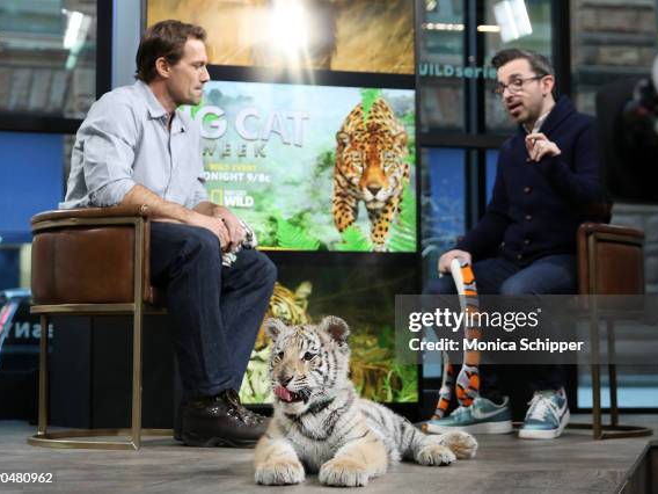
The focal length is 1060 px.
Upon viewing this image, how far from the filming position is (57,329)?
4.32 meters

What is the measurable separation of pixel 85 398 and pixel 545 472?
210 centimetres

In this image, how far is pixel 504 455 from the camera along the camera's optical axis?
121 inches

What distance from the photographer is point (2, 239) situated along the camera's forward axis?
494cm

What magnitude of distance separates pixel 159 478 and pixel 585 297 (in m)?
1.82

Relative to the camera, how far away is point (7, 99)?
4.93 metres

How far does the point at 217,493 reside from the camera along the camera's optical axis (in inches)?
84.2

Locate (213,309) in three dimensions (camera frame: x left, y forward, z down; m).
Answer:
(0.35, 3.20, 0.19)

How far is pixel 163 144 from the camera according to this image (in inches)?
137

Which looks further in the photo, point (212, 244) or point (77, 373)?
point (77, 373)

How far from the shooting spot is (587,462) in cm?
285

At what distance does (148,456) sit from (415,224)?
1894 mm

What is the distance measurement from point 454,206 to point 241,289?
7.16 ft

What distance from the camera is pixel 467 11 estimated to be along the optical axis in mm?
5334

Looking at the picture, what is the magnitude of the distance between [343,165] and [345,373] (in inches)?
77.3

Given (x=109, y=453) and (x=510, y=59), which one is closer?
(x=109, y=453)

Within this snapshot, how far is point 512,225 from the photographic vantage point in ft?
13.4

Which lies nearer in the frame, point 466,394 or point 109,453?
point 109,453

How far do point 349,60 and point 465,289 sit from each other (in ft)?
3.82

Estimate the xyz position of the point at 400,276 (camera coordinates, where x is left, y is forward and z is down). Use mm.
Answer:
(-298, 4456, 124)

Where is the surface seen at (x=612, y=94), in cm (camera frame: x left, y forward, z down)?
(-31, 115, -17)
